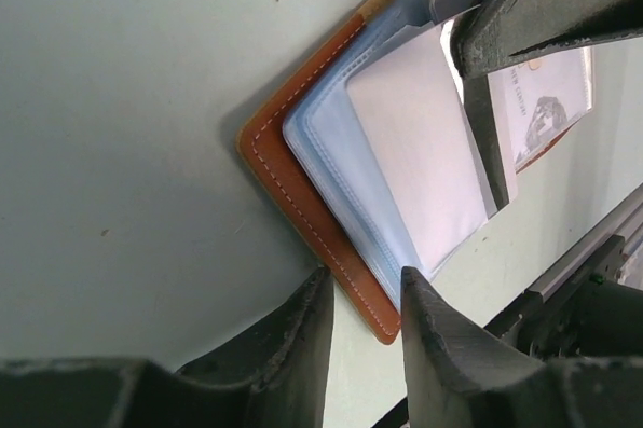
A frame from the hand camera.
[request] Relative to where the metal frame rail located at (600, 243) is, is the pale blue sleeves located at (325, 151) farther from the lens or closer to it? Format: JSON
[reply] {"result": "closer"}
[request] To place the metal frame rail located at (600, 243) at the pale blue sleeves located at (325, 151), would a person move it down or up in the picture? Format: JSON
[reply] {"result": "up"}
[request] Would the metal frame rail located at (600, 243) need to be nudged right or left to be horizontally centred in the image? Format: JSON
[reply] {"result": "left"}
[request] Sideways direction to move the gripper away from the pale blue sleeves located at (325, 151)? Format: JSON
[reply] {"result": "right"}
